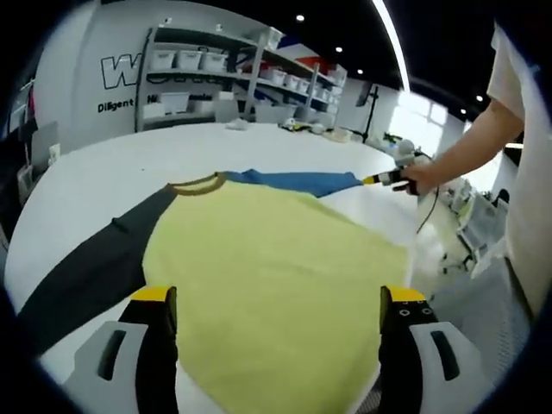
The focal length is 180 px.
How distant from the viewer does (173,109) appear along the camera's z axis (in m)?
1.754

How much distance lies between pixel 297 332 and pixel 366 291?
116mm

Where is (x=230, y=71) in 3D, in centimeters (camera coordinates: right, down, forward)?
(-79.5, -219.4, 230.4)

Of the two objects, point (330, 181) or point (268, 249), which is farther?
point (330, 181)

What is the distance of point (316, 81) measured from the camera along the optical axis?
3694mm

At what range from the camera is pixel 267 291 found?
0.192m

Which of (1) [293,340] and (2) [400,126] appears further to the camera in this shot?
(2) [400,126]

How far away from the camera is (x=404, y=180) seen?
16.76 inches

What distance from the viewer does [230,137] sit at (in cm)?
76.7

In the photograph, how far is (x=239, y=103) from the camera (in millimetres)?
2613

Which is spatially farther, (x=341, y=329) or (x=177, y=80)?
(x=177, y=80)

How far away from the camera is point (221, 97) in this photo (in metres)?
2.019

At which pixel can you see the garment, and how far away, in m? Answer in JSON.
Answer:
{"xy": [267, 285], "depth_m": 0.198}

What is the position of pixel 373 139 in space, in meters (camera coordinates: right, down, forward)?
(1.694, -1.215, 2.857)

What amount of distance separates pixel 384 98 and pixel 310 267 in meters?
6.175

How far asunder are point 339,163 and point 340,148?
0.383 m

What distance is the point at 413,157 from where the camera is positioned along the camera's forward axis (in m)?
0.390

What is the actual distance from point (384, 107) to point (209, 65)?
5097mm
